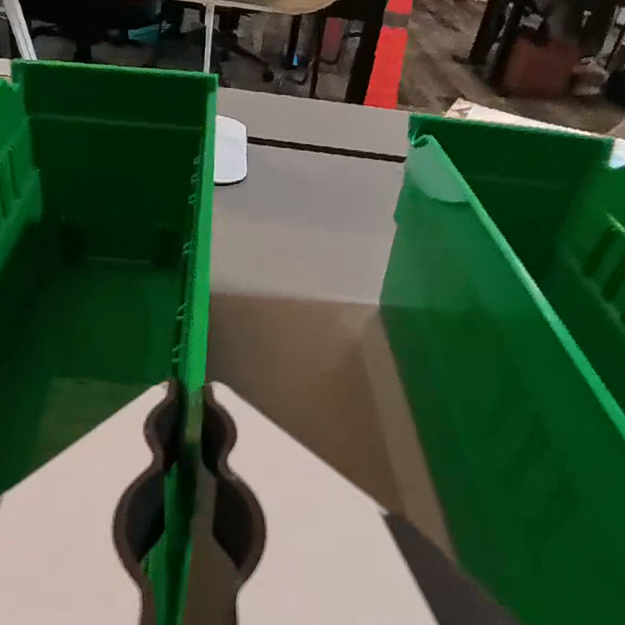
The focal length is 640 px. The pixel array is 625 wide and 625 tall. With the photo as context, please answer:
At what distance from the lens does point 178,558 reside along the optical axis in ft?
0.437

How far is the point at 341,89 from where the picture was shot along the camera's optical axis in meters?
3.894

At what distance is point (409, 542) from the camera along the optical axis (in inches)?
3.49

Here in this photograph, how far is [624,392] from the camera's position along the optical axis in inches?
12.26

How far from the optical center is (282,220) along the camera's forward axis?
0.492 meters

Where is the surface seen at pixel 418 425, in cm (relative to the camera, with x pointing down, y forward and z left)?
(5.6, 30.9, -4.7)

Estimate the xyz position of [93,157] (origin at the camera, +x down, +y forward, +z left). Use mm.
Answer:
(-80, 358, 121)

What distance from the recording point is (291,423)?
0.297 meters

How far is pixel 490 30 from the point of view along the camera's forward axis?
200.82 inches

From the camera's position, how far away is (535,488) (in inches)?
7.57

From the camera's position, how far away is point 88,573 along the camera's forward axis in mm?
74
